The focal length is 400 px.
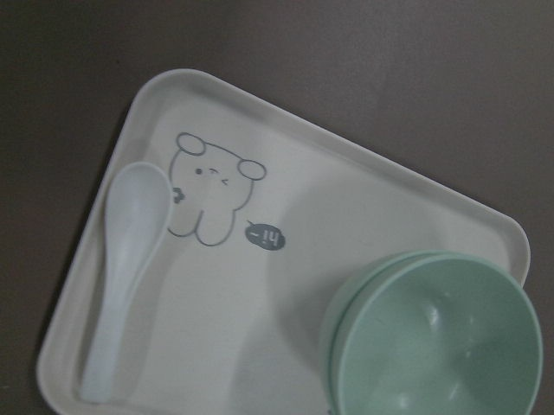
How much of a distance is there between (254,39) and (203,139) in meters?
0.073

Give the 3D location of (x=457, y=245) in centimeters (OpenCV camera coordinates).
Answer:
(13.8, 2.8, 30.8)

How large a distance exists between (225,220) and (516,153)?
23.9 centimetres

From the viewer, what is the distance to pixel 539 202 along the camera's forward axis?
331mm

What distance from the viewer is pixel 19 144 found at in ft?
0.737

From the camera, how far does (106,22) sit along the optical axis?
9.17 inches

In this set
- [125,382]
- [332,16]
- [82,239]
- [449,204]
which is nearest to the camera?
[82,239]

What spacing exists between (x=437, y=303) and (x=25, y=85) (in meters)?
0.285

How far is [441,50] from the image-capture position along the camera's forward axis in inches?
11.67

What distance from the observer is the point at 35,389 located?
0.769ft

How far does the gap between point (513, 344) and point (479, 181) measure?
0.409ft

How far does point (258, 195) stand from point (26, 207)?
0.441 ft

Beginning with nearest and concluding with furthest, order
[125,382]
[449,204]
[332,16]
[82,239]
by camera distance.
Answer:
[82,239] < [125,382] < [332,16] < [449,204]

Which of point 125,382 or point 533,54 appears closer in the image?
point 125,382

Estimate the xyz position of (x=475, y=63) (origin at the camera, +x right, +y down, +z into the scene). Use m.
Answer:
(0.151, -0.111, 0.305)

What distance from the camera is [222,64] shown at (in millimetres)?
253

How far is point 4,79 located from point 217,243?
15.0 cm

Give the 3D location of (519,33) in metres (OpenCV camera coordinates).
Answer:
(0.191, -0.139, 0.315)

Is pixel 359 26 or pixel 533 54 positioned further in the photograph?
pixel 533 54

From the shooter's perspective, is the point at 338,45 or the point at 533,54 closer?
the point at 338,45

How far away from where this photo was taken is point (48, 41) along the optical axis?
225 mm

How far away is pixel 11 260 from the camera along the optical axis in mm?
227

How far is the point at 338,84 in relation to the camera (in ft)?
0.904
